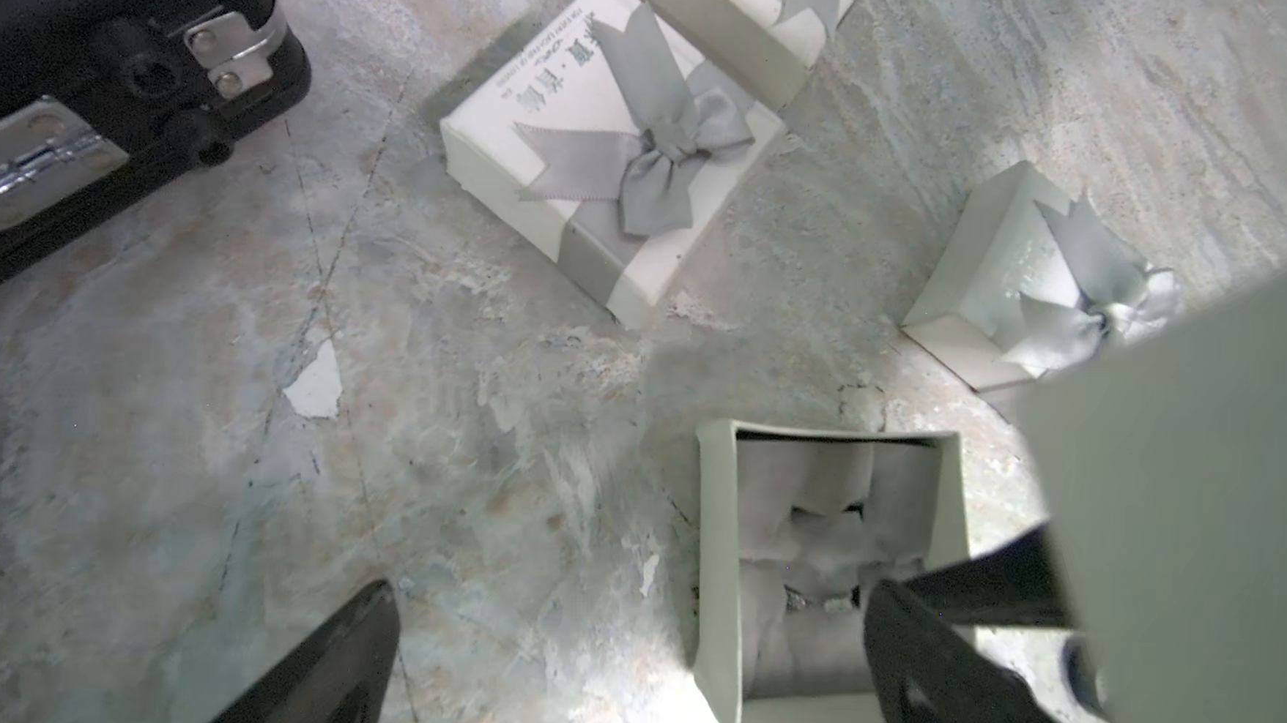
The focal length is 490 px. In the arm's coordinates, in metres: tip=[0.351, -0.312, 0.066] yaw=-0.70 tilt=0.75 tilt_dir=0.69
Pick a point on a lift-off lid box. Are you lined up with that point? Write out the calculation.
Lift-off lid box: pixel (718, 555)
Going straight down, the gripper lands at: (600, 545)
Offset right in the image ~ 0.033 m
Offset up in the image ~ -0.001 m
Image right, in the arm's axes = (cos(yaw), sin(yaw)) = (cos(-0.70), sin(-0.70)) = (0.765, -0.644)
Image up, in the arm's axes = (-sin(yaw), cos(yaw)) = (0.644, 0.765)
Move = offset right * image right + offset up * image up = 0.033 * (0.765, -0.644) + (-0.001) * (0.644, 0.765) = (0.025, -0.022) m
New position = tip + move = (0.351, -0.312) + (0.025, -0.022) = (0.376, -0.334) m
Length of the move = sqrt(0.025**2 + (-0.022)**2) = 0.033 m
Lined up (within 0.02 m)? 0.033 >= 0.02, so no
